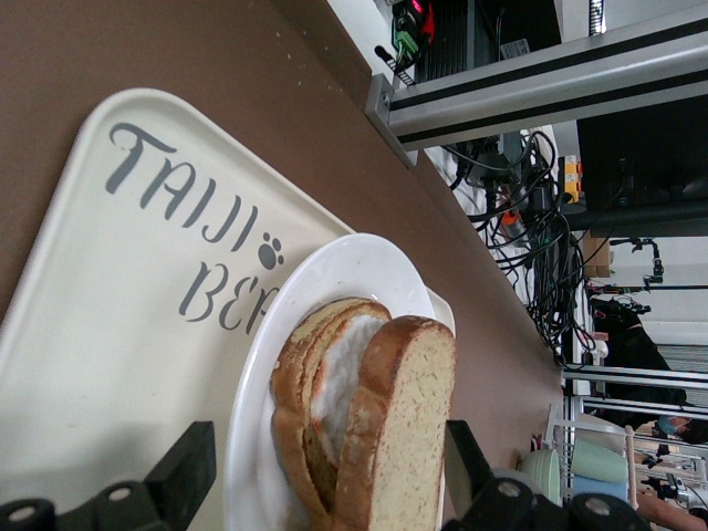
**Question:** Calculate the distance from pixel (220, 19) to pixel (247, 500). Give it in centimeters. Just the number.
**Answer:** 23.3

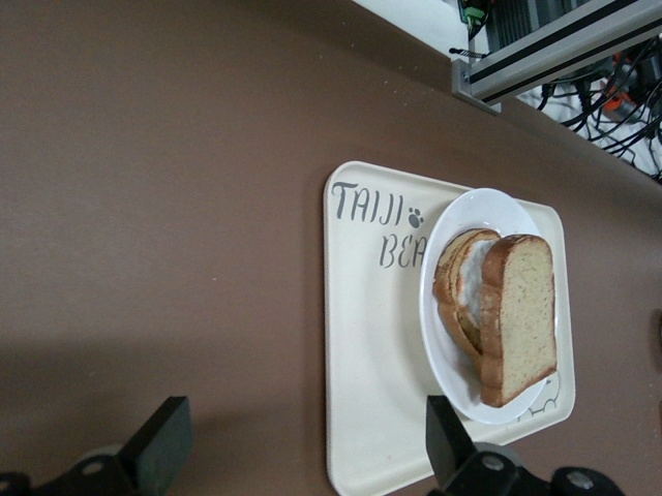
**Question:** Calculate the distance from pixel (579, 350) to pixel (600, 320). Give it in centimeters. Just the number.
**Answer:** 8.5

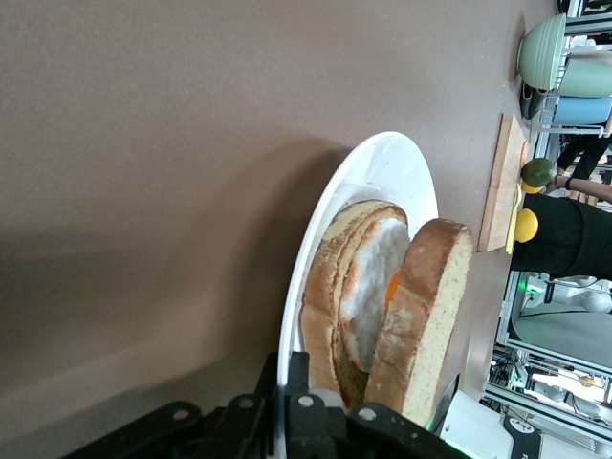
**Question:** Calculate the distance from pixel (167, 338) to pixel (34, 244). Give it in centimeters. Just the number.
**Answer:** 5.8

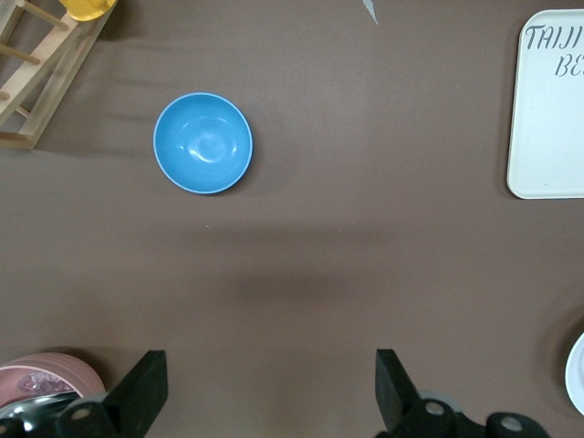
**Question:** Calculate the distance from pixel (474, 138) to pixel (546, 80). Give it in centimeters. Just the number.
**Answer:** 12.9

